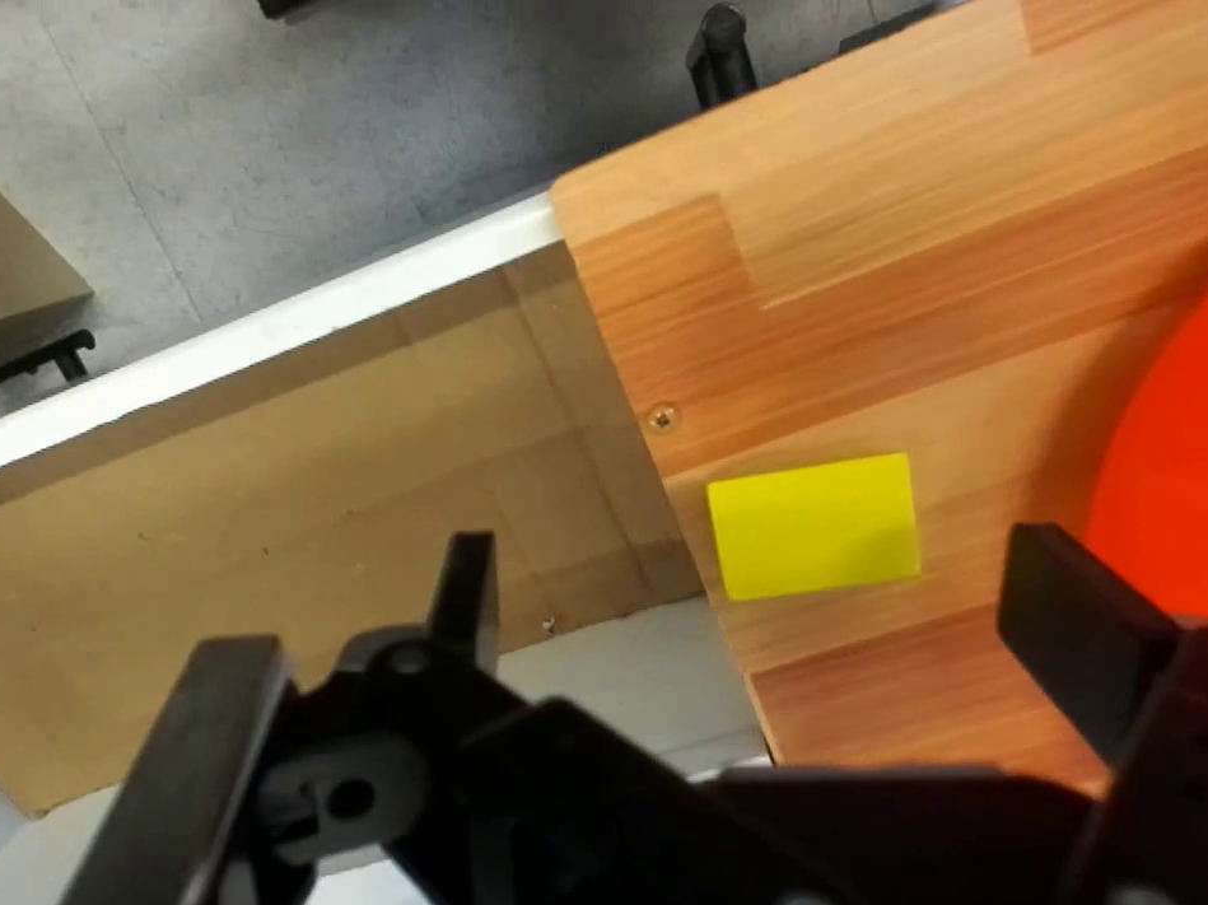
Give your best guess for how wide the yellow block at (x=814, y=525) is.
About 1.3 inches.

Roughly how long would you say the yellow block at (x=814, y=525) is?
About 1.9 inches.

